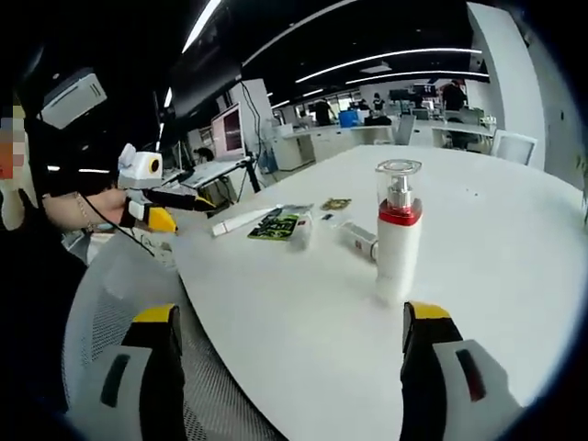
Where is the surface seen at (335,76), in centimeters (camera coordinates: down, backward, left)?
(-444.7, -466.1, -137.3)

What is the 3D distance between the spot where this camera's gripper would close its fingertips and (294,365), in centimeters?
11.2

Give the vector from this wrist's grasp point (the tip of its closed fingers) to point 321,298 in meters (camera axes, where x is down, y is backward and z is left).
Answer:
(0.051, -0.122, -0.030)

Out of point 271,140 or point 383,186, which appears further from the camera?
point 271,140

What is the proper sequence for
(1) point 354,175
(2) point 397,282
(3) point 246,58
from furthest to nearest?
(3) point 246,58 > (1) point 354,175 > (2) point 397,282

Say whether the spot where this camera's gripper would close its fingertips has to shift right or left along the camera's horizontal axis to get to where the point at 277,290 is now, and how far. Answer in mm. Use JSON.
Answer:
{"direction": "left", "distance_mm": 33}

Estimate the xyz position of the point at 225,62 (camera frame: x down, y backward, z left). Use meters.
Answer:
(-0.570, -0.491, 0.235)

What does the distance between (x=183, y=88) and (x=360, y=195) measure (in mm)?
951

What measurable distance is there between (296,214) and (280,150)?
360.1 cm

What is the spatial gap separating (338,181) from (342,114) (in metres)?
2.534

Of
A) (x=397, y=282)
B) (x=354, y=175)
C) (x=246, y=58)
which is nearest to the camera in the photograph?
(x=397, y=282)

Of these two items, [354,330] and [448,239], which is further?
[448,239]

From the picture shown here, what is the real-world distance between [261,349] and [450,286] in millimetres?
260

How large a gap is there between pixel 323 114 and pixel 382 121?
106.32 inches

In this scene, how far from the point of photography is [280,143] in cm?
368.9

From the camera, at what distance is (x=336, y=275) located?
0.918ft

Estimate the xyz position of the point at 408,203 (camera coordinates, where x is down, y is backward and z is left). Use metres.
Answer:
(-0.015, -0.145, -0.101)

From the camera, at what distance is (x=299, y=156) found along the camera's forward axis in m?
3.930

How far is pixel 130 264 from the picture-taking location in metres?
0.264

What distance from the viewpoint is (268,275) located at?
0.321 metres

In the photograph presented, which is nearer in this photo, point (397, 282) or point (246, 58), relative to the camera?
point (397, 282)

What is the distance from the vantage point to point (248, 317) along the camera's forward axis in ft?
0.812

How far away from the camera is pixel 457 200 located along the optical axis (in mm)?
336

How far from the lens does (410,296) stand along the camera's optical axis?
0.665ft

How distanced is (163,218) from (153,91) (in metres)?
1.494

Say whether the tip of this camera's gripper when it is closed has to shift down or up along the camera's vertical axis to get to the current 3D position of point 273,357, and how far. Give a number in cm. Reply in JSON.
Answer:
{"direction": "down", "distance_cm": 10.4}

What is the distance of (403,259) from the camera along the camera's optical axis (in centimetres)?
16.2
